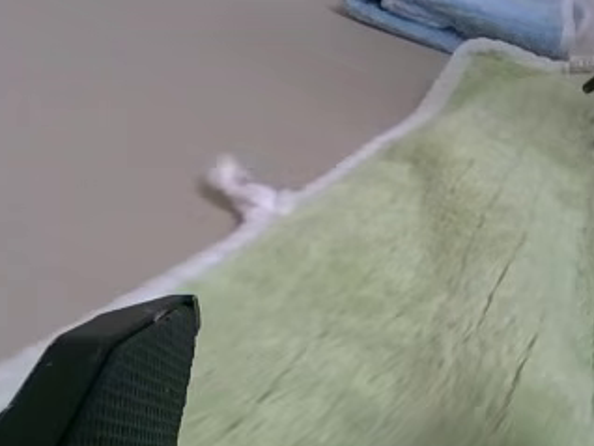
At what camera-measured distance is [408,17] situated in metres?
0.495

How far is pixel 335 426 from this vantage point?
0.141 metres

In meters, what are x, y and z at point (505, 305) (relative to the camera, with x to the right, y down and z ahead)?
(0.056, 0.022, 0.194)

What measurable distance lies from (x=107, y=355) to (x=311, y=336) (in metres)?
0.099

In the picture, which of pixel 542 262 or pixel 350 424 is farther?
pixel 542 262

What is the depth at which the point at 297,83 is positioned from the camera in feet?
1.147

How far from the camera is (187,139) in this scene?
267 mm

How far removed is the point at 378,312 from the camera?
7.29 inches

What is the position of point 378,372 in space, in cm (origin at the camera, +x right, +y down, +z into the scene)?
(1.8, 3.3, 16.0)

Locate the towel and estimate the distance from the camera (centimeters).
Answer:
(480,370), 16.4 centimeters

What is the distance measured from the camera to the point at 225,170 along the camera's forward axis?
25.0 cm

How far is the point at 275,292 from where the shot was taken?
0.618 feet

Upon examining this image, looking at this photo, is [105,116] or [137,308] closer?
[137,308]

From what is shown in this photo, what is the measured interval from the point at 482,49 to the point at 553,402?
35.3 centimetres

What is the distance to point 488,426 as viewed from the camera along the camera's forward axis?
0.145 metres

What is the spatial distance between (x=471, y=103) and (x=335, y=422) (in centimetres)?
25.5

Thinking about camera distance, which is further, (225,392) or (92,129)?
(92,129)

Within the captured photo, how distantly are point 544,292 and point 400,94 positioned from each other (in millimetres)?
184
